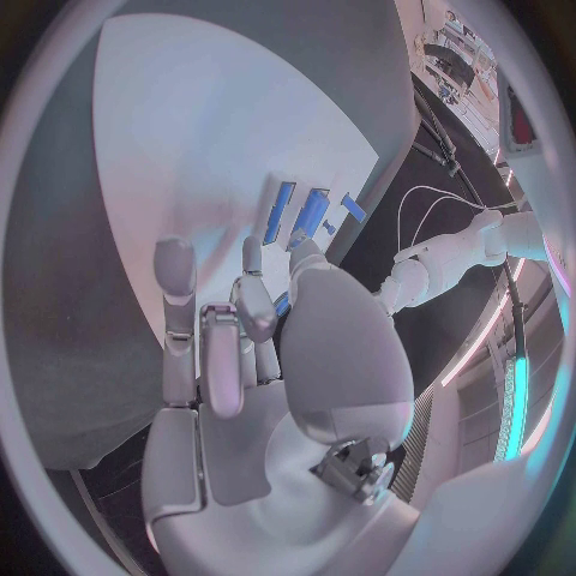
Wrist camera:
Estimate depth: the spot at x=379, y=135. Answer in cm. Around 19.2 centimetres
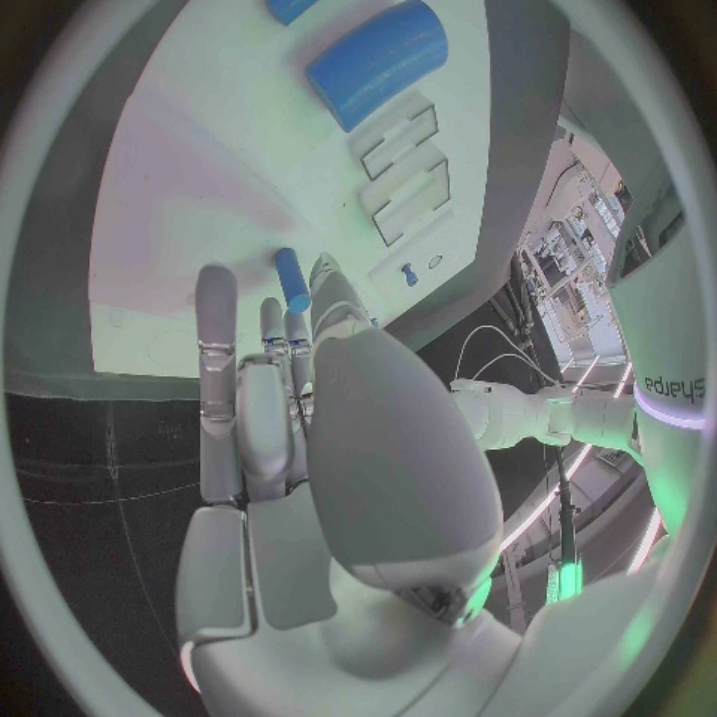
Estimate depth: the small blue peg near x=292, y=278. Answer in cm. Around 13.0 centimetres
